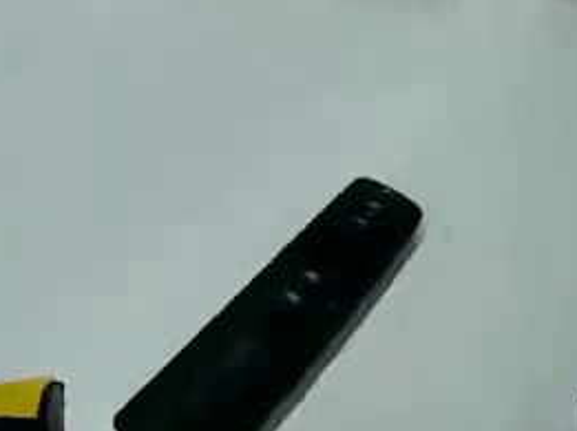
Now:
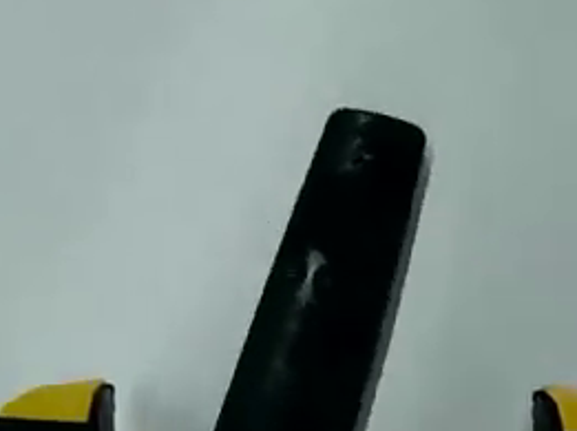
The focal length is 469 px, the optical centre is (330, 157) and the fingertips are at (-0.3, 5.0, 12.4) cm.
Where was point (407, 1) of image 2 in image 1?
[456, 116]
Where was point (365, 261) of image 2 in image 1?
[342, 288]
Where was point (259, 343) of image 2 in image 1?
[226, 325]
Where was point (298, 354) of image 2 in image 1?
[268, 334]
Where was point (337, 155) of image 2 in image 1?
[346, 209]
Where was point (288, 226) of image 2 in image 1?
[287, 246]
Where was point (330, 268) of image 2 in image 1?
[318, 284]
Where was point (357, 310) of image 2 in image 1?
[322, 311]
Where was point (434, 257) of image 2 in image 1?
[402, 304]
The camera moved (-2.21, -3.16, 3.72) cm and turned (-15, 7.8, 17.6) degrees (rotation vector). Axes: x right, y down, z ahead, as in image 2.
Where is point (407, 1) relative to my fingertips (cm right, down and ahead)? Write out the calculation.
In image 1: (456, 116)
Lens distortion: small
Without the rotation = (456, 116) rotated by (15, -7.8, -17.6) degrees = (358, -38)
Disparity in x = 358 - 407 = -49 px
Pixels from centre = 358 - 330 = 28 px
Depth = (focal length * move right - pixels from centre * move ahead) / disparity = (469 * (-2.21) - 28 * 3.72) / (-49) = (-1036.49 - 104.16) / (-49) = -1140.65 / (-49) = 23.3 cm
Right of the camera ~ 4.1 cm
Down from the camera ~ -8.2 cm
From the fingertips = (right, down, depth) - fingertips = (4.1, -8.2, 23.3) - (-0.3, 5.0, 12.4) = (4.4, -13.2, 10.9) cm
Would closing now pinch that exact spot? no
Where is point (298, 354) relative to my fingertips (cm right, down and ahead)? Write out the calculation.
In image 1: (268, 334)
Lens distortion: large, but it has little effect on this depth
Without the rotation = (268, 334) rotated by (15, -7.8, -17.6) degrees = (245, 227)
Disparity in y = 227 - 354 = -127 px
Pixels from centre = 227 - 157 = 70 px
Depth = (focal length * move down - pixels from centre * move ahead) / disparity = (469 * (-3.16) - 70 * 3.72) / (-127) = (-1482.04 - 260.4) / (-127) = -1742.44 / (-127) = 13.7 cm
Right of the camera ~ -1.0 cm
Down from the camera ~ 6.2 cm
From the fingertips = (right, down, depth) - fingertips = (-1.0, 6.2, 13.7) - (-0.3, 5.0, 12.4) = (-0.7, 1.2, 1.3) cm
Would closing now pinch that exact spot? maybe
